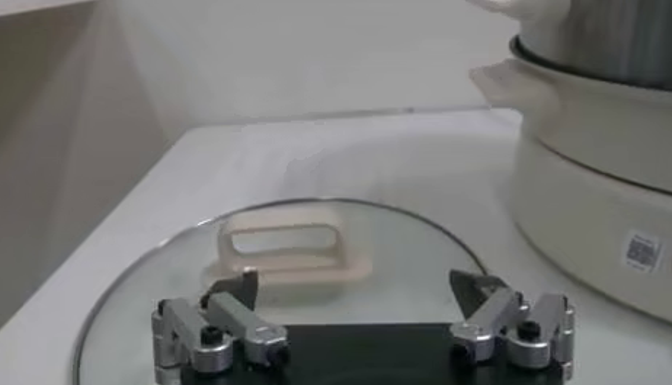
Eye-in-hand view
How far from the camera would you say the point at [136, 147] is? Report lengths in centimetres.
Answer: 72.2cm
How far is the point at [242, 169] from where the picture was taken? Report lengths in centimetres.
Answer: 55.4cm
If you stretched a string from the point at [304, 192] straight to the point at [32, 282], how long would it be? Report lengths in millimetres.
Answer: 625mm
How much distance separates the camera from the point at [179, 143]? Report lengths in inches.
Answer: 25.6in
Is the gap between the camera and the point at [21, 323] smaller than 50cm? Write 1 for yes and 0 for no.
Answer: 1
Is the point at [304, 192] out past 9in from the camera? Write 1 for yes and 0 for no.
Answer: 1
